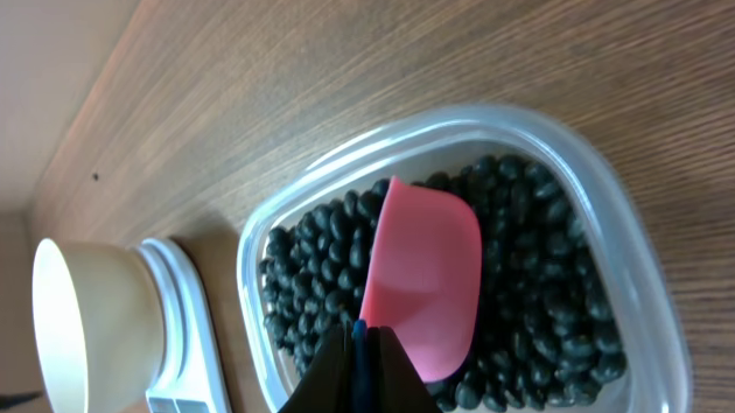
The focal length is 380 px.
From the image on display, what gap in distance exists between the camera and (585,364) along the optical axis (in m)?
0.12

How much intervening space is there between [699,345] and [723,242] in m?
0.04

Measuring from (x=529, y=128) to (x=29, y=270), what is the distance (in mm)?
1161

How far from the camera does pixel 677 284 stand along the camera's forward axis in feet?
0.45

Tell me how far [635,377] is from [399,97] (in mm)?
160

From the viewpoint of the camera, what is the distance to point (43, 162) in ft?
2.30

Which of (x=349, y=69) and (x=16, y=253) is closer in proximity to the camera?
(x=349, y=69)

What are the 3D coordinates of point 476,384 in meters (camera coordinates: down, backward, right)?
(0.067, -0.142, 0.041)

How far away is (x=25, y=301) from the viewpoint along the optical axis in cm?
85.9

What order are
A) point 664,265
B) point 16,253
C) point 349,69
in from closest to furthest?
point 664,265 < point 349,69 < point 16,253

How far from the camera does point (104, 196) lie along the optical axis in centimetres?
52.0

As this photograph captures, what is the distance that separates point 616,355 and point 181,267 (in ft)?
1.09

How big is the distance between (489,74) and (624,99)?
0.06 metres

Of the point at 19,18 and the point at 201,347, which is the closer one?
the point at 201,347

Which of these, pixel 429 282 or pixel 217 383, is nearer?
pixel 429 282

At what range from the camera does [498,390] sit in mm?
140

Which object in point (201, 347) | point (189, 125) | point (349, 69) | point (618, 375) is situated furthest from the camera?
point (189, 125)

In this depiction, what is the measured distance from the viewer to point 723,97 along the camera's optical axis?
0.13 metres

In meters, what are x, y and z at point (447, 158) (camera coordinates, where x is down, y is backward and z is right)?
(-0.017, -0.136, 0.029)

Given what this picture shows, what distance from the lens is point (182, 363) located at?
336mm

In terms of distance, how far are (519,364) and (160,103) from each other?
404 mm

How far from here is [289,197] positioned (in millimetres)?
158

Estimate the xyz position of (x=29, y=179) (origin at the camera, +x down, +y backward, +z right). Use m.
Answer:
(-0.056, -0.755, -0.687)
